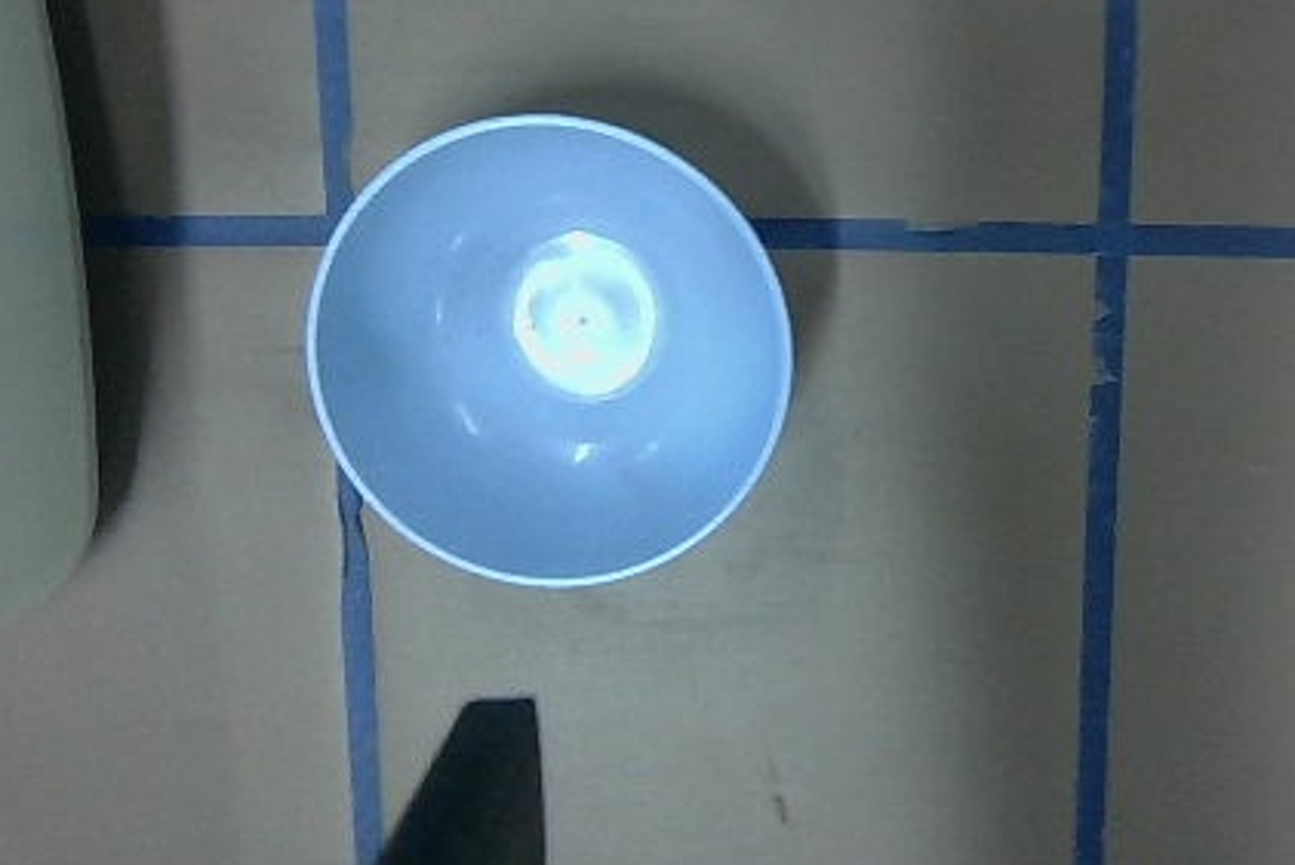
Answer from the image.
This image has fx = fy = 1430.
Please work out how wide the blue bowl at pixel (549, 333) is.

I'd say 13.8 cm.

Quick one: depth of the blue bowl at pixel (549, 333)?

I'd estimate 45.6 cm.

